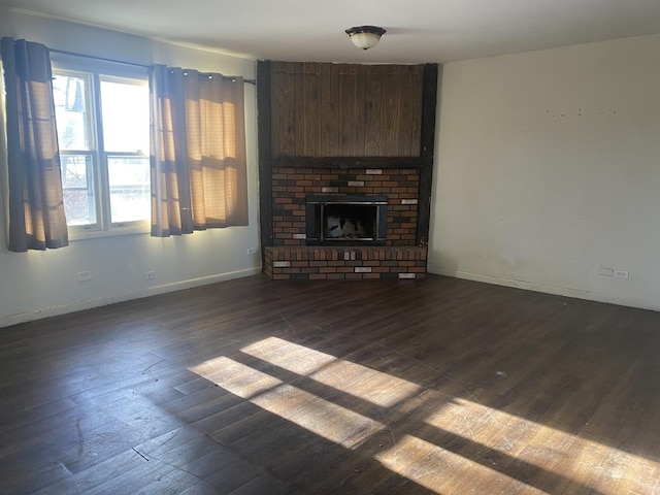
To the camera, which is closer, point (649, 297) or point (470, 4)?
point (470, 4)

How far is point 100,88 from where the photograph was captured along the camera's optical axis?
4.07m

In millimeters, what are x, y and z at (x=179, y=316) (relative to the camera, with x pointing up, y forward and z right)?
(-589, 4004, -1288)

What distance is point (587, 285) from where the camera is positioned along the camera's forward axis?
469 cm

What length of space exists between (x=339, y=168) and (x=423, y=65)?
4.98ft

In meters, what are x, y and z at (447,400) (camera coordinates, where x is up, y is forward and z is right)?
(-0.86, 2.62, 0.66)

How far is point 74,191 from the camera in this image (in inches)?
159

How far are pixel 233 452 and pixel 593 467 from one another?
160 cm

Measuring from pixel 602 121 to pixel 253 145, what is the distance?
11.8 ft

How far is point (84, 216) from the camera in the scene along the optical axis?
4.12 metres

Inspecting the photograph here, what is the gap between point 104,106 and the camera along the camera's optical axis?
414 centimetres

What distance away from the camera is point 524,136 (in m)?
4.93

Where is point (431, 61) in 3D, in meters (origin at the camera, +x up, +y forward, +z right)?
(2.11, 5.28, 1.15)

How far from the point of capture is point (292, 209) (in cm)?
556

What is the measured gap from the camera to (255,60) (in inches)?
206

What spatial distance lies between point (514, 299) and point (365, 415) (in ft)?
9.13

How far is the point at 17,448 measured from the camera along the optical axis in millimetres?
2133

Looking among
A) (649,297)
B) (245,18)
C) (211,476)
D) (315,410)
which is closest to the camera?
(211,476)

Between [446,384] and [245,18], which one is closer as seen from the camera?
[446,384]

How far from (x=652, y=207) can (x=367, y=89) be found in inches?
123

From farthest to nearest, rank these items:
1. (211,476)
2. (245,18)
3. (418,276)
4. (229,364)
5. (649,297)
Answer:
(418,276) → (649,297) → (245,18) → (229,364) → (211,476)

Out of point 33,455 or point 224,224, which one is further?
point 224,224

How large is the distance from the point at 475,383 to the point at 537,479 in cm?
89
